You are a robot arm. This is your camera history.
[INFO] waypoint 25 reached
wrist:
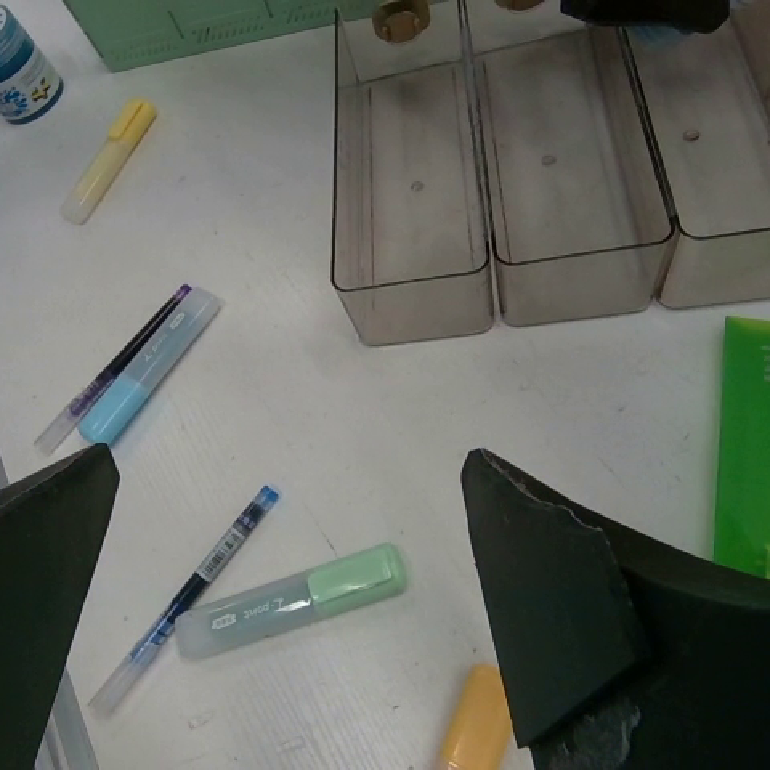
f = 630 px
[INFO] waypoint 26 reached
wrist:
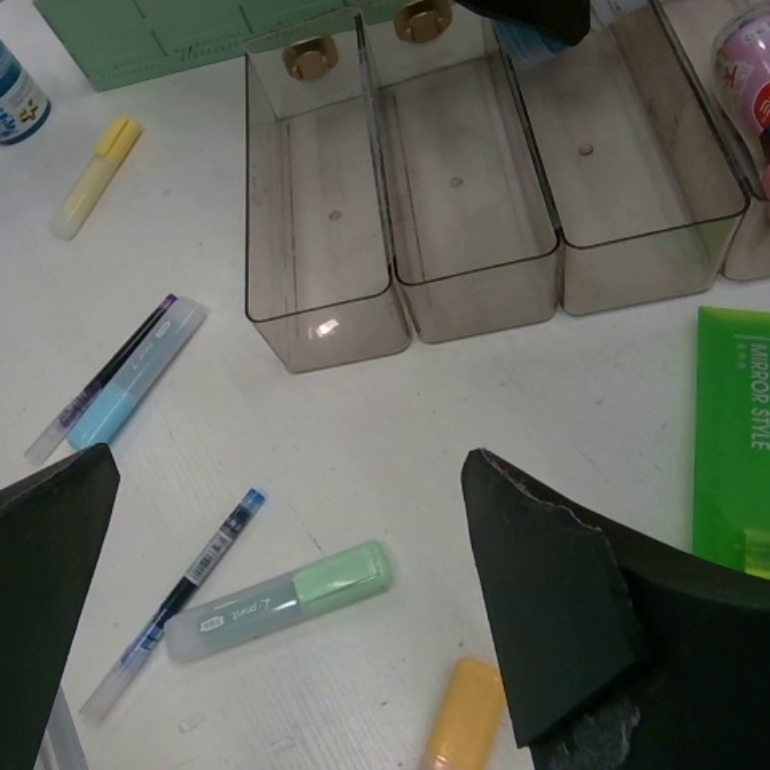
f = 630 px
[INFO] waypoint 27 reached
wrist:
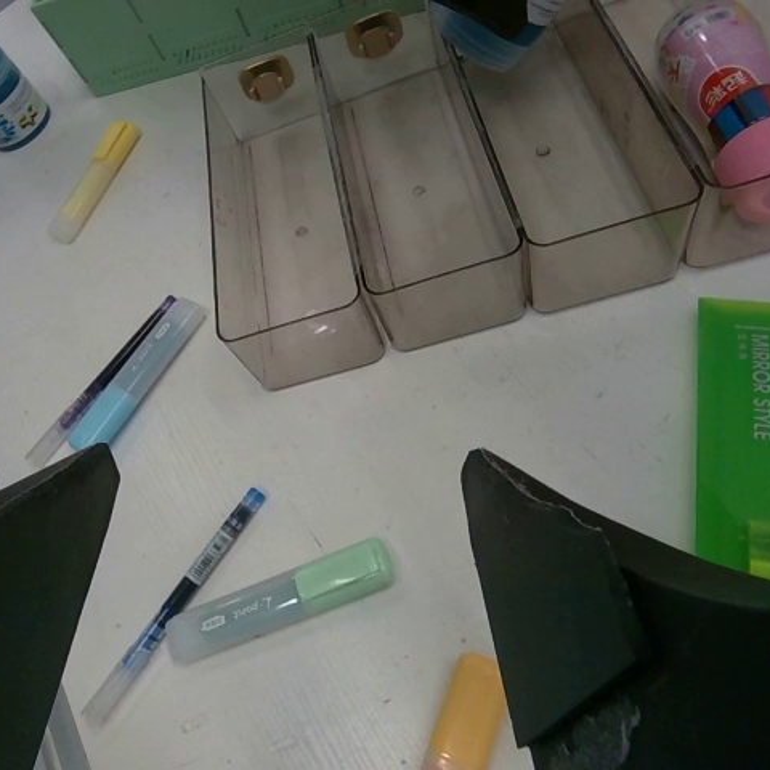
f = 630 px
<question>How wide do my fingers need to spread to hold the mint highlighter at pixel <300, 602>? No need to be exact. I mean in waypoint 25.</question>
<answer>24 mm.</answer>
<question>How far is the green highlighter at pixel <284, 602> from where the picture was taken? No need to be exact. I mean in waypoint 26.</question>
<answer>302 mm.</answer>
